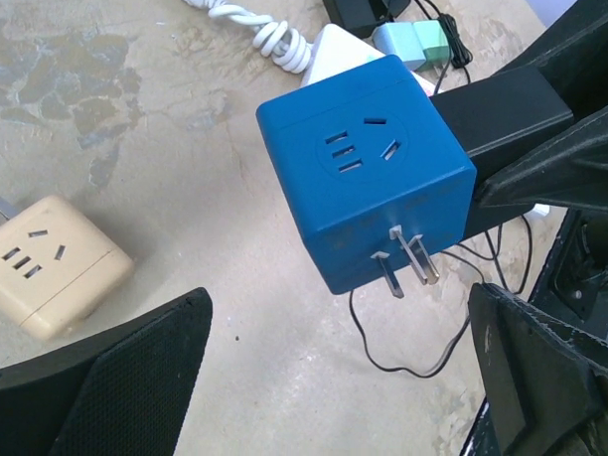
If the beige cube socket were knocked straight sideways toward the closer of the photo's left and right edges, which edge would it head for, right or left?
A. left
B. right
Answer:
A. left
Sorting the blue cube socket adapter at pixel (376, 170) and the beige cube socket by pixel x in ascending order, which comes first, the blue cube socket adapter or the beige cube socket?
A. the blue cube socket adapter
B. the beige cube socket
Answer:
B. the beige cube socket
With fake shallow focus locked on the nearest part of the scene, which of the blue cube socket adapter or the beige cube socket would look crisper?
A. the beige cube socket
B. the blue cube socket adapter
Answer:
B. the blue cube socket adapter
